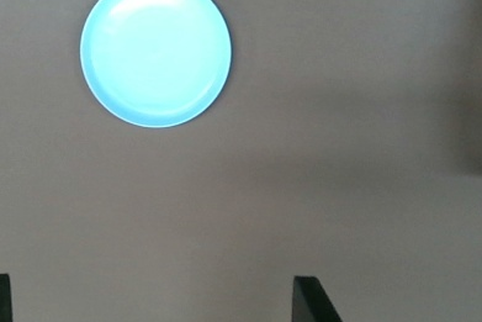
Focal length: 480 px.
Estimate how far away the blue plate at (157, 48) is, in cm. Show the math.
True size ≈ 18.7 cm
Edges: (80, 51), (231, 51)
Size in the image = 231 − 80 = 151 px
Distance = focal length × true size / size in the image = 480 × 18.7 / 151 = 59.4 cm
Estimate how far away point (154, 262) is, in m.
0.663
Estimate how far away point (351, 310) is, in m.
0.656
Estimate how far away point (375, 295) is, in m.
0.649
